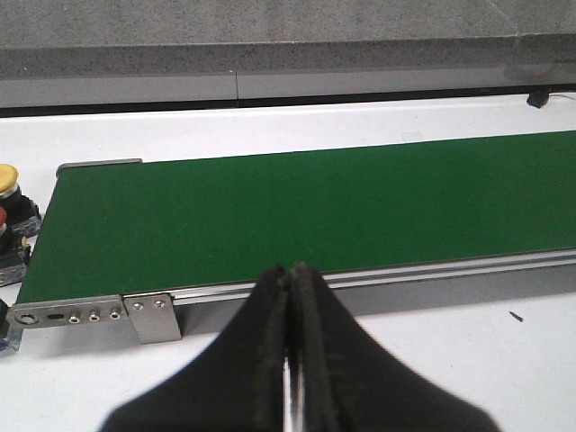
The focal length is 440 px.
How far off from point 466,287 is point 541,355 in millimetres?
79

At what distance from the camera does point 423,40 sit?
56.5 centimetres

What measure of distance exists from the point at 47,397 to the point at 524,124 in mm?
618

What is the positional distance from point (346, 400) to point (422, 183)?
37.3cm

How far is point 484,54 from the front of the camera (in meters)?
0.588

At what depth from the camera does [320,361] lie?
0.243 ft

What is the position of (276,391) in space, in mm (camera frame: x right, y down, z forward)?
(-2, 32, 73)

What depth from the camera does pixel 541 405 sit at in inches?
13.44

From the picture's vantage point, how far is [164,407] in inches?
2.35

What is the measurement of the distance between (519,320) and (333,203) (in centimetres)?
19.3

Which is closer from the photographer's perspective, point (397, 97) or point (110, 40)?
point (110, 40)

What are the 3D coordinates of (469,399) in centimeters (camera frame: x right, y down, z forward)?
(14.0, 15.7, 34.4)

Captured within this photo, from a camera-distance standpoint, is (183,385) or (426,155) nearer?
(183,385)

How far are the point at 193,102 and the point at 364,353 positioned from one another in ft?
1.878

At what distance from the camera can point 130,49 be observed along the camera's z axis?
535 mm

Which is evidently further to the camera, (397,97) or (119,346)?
(397,97)

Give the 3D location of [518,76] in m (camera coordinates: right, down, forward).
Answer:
(0.329, -0.171, 0.637)

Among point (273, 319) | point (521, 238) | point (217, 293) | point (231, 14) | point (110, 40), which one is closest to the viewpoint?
point (273, 319)

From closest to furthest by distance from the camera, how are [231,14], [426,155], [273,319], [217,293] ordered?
[273,319]
[217,293]
[426,155]
[231,14]

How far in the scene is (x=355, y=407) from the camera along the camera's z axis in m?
0.061

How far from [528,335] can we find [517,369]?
36 mm

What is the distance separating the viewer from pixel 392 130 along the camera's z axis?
0.584 meters

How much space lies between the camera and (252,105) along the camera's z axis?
0.618 meters
